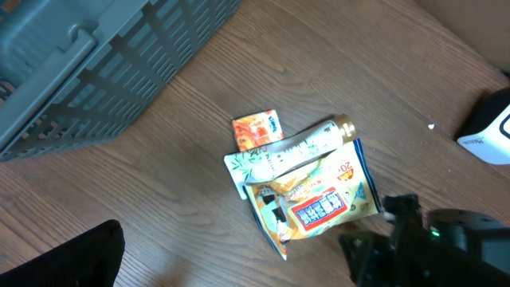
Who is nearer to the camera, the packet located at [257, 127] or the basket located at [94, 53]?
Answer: the basket
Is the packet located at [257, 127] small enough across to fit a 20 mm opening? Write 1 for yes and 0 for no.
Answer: 0
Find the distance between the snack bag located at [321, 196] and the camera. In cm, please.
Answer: 42.0 cm
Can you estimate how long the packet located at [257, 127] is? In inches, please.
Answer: 2.9 in
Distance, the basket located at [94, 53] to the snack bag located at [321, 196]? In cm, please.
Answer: 35.6 cm
